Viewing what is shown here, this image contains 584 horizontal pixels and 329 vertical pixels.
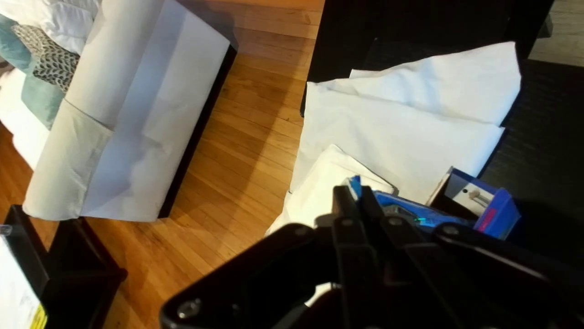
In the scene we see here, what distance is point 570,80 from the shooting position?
323 millimetres

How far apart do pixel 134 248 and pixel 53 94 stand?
3.075 feet

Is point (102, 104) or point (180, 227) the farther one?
point (180, 227)

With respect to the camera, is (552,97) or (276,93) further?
(276,93)

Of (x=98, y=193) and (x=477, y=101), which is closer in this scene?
(x=477, y=101)

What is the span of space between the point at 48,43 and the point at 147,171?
2.146 ft

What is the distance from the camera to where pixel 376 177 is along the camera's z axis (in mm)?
385

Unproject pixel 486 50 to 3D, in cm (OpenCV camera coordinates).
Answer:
(20.7, -12.6, 36.1)

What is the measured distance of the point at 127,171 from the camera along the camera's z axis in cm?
157.2

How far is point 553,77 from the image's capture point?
332 mm

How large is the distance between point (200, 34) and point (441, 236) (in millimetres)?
1708

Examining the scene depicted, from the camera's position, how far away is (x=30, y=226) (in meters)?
1.993

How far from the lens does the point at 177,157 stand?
177.2 centimetres

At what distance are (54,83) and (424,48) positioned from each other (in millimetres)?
1451

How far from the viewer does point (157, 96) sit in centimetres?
155.2

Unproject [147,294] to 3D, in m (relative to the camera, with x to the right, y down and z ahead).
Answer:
(-0.802, 0.695, 1.834)

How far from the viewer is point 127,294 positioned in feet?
6.358

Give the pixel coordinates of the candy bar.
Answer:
(435, 217)
